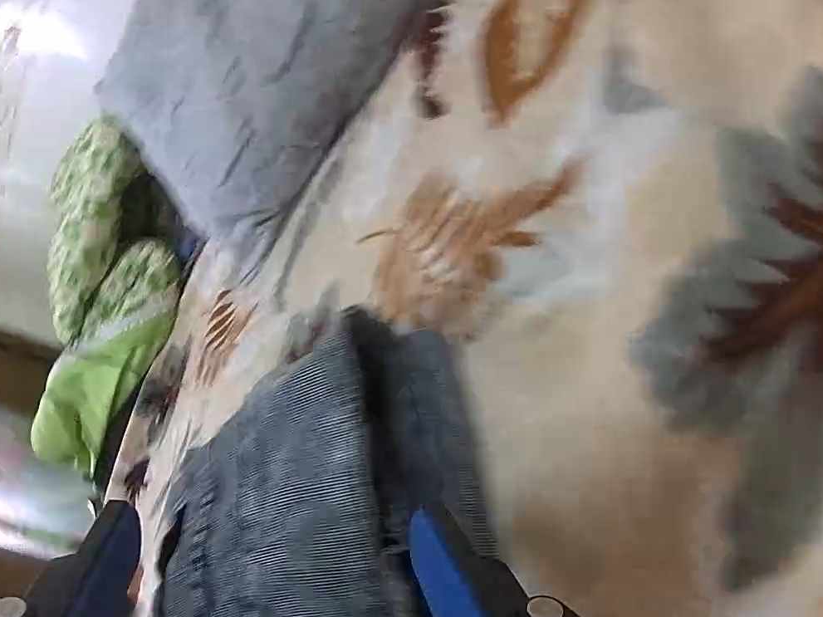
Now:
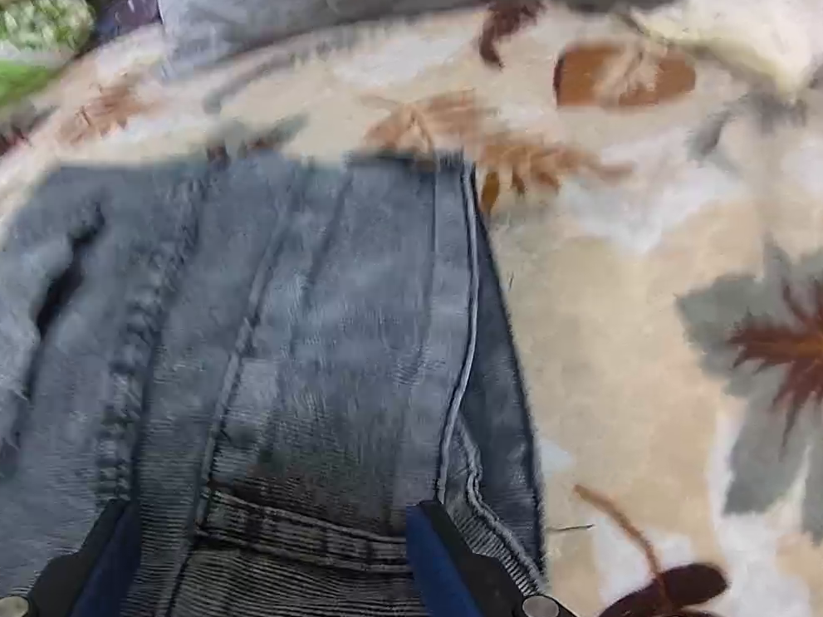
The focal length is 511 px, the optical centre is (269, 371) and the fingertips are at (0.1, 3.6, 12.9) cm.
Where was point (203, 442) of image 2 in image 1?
[236, 612]
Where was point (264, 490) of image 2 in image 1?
out of view
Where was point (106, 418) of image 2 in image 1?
[193, 616]
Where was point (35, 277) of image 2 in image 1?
[159, 542]
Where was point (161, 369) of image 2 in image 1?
[213, 577]
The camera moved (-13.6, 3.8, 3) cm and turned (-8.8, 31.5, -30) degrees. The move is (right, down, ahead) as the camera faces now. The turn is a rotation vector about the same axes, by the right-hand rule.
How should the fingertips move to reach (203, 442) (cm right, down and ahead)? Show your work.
Match in image 1: (236, 612)
Lens distortion: large, but it mostly cancels out here
Corrected for the turn = (236, 612) rotated by (8.8, -31.5, 30) degrees = (-201, 435)
Parallax in x = -201 - 203 = -404 px
Pixels from centre = -201 - 269 = -470 px
Depth = (focal length * move right - pixels from centre * move ahead) / parallax = (511 * (-13.6) - (-470) * 3) / (-404) = (-6949.6 - (-1410)) / (-404) = -5539.6 / (-404) = 13.7 cm
Right of the camera = (x - centre x) * depth / focal length = (203 - 269) * 13.7 / 511 = -1.8 cm
Down from the camera = (y - centre y) * depth / focal length = (442 - 371) * 13.7 / 511 = 1.9 cm
From the fingertips = (right, down, depth) - fingertips = (-1.8, 1.9, 13.7) - (0.1, 3.6, 12.9) = (-1.9, -1.7, 0.8) cm
Would closing now pinch that exact spot? maybe
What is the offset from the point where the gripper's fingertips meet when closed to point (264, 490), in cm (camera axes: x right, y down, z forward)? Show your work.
Match in image 1: out of view, so can't triangulate
Depth: about 13.0 cm
Right of the camera = (x - centre x) * depth / focal length = (264 - 269) * 13.0 / 511 = -0.1 cm
Down from the camera = (y - centre y) * depth / focal length = (490 - 371) * 13.0 / 511 = 3.0 cm
From the fingertips = (right, down, depth) - fingertips = (-0.1, 3.0, 13.0) - (0.1, 3.6, 12.9) = (-0.2, -0.6, 0.1) cm
Would closing now pinch that exact spot? yes
